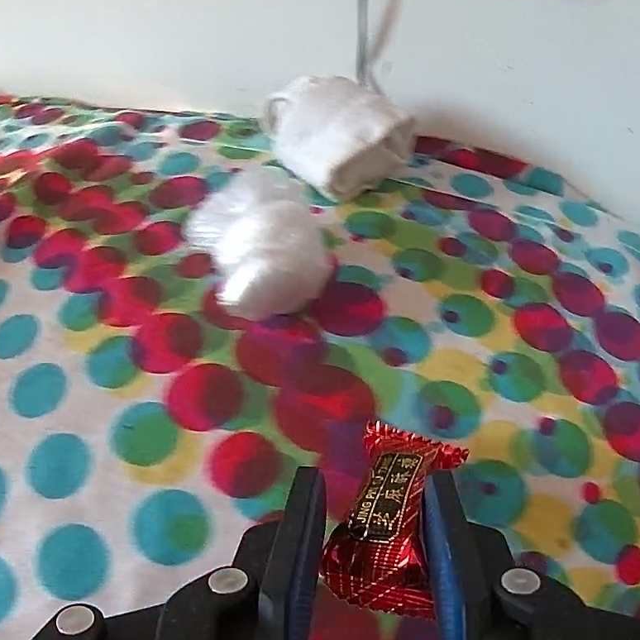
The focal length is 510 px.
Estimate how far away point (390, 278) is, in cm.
21.7
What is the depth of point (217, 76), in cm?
28.9
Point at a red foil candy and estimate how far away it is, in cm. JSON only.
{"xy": [373, 561], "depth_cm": 10.9}
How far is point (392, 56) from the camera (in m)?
0.258
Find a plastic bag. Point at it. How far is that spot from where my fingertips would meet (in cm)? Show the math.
Where the fingertips would meet: pixel (378, 495), depth: about 12.9 cm
Plastic bag: pixel (258, 228), depth: about 17.5 cm
Ahead = object depth - fingertip depth = 17.5 - 12.9 = 4.6 cm
Right of the fingertips: about -4.2 cm
Down from the fingertips: about -8.2 cm
Distance = sqrt(ahead^2 + right^2 + down^2) = sqrt(4.6^2 + (-4.2)^2 + (-8.2)^2) = 10.3 cm
